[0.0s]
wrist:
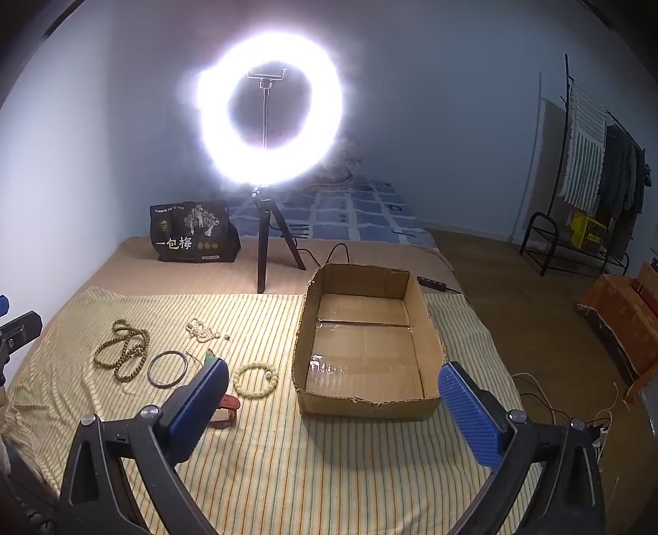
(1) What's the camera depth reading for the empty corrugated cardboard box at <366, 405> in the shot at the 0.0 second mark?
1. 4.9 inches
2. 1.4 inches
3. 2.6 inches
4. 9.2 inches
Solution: 4.
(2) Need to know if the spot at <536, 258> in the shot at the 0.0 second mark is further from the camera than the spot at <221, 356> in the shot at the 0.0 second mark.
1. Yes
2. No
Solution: 1.
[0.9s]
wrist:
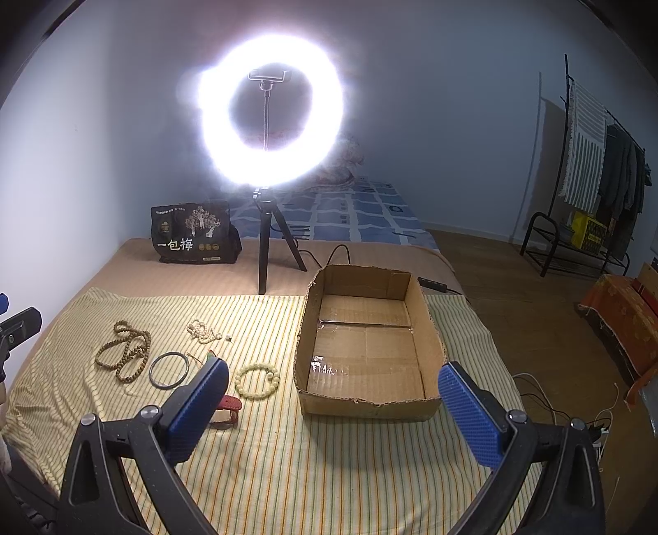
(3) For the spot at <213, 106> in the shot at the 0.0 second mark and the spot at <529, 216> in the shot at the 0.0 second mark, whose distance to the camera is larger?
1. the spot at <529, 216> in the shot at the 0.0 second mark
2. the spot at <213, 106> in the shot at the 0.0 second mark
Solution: 1.
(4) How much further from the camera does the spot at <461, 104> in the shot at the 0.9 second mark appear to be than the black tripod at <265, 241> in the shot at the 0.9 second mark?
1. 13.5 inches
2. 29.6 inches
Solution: 2.
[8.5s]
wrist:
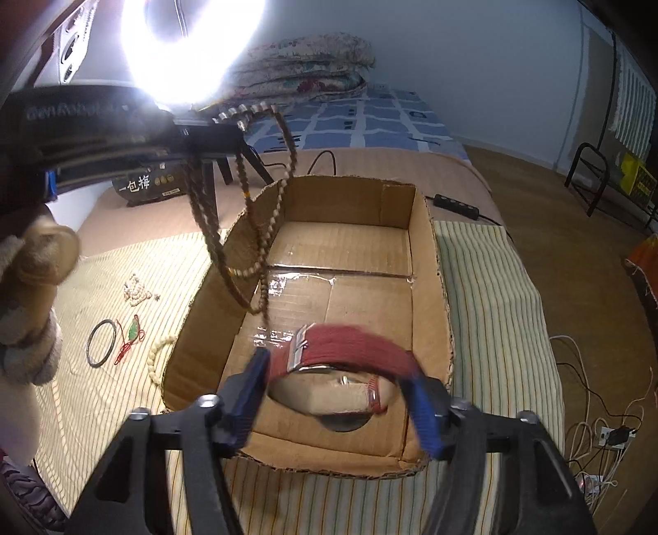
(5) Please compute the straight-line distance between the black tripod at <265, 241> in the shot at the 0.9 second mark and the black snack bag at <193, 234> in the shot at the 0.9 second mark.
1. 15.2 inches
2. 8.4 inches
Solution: 2.
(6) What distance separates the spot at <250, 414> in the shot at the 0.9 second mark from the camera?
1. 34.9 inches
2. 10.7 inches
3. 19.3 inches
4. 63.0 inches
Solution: 2.
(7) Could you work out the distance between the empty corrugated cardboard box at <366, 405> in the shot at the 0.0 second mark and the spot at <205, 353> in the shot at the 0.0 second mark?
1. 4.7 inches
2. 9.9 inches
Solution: 2.
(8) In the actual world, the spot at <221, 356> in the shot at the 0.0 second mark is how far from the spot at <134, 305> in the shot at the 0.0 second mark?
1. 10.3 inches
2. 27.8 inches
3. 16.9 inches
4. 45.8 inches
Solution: 1.
